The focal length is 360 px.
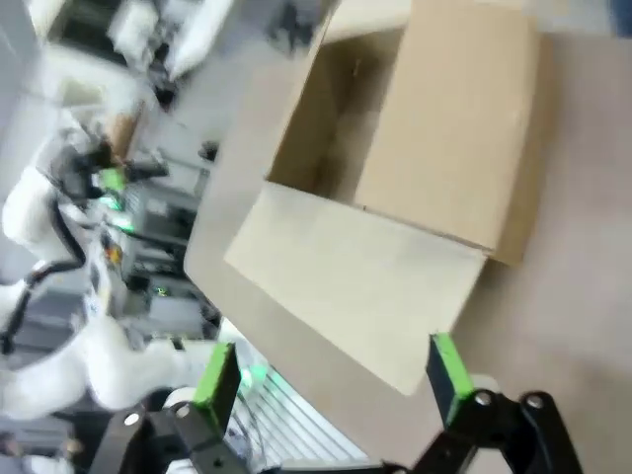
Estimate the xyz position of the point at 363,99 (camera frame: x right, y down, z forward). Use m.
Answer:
(0.073, -0.233, 0.535)

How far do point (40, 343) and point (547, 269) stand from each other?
5348 millimetres

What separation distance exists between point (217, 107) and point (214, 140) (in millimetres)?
416

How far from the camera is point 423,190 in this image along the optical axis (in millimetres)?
283

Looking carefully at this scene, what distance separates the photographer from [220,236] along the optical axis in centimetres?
78.4

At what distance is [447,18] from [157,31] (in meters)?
4.187

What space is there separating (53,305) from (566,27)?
5796 millimetres

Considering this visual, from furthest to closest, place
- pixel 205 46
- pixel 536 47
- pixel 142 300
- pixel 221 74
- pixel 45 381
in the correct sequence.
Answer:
pixel 221 74, pixel 142 300, pixel 205 46, pixel 45 381, pixel 536 47

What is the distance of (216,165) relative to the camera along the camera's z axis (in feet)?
2.889

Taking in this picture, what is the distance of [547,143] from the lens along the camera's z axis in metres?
0.320

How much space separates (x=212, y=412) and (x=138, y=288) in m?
2.210

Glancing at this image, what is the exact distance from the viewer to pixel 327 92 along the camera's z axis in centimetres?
53.4

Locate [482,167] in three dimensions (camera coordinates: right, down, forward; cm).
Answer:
(13.3, -6.3, 26.3)

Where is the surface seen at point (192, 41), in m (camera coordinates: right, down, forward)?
(-0.606, -0.979, 1.451)

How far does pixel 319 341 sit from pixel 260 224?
0.190 metres

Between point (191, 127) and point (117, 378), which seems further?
point (191, 127)

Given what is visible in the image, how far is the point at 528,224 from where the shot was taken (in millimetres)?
315

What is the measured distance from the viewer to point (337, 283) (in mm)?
357

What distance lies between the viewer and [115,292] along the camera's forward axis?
2079 millimetres

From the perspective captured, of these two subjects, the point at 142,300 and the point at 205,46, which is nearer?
the point at 205,46

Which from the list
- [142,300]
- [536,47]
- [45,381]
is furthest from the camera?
[142,300]

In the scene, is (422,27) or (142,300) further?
(142,300)

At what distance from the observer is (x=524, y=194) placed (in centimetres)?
28.4
